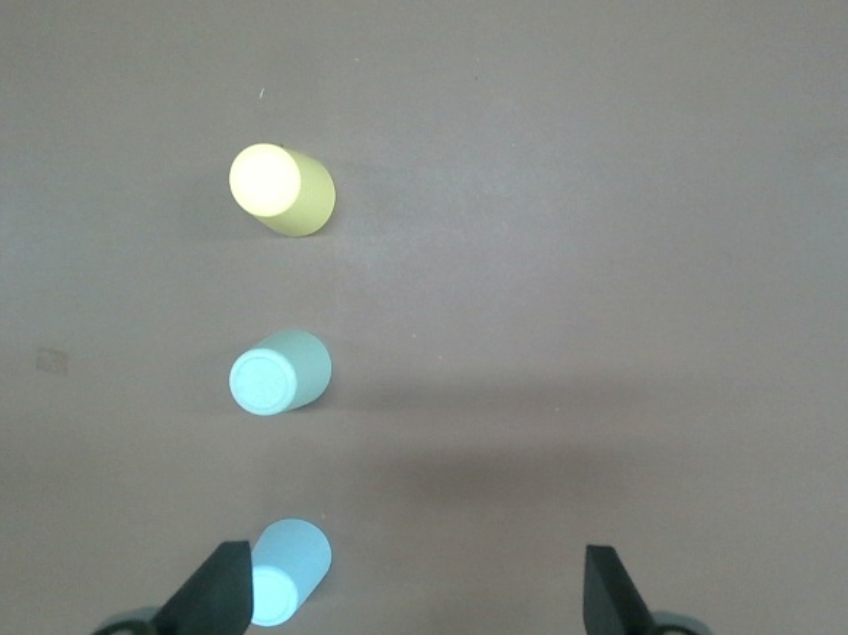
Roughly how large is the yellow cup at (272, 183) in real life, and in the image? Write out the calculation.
True size ≈ 9.6 cm
Edge pixels: (232, 163), (330, 212)
Size in the image = sqrt((330 - 232)^2 + (212 - 163)^2) = 110 px
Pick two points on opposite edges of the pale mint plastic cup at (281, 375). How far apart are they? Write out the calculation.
True size ≈ 6.5 cm
Edge pixels: (263, 339), (297, 407)
Size in the image = sqrt((297 - 263)^2 + (407 - 339)^2) = 76 px
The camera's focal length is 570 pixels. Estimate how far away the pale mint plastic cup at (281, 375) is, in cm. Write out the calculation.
Distance = focal length * true size / size in the image = 570 * 6.5 / 76 = 48.8 cm
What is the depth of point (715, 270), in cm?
53.1
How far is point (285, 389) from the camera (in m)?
0.46
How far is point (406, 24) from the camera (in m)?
0.51
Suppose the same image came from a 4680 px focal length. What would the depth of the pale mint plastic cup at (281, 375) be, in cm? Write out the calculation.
Distance = focal length * true size / size in the image = 4680 * 6.5 / 76 = 400.3 cm
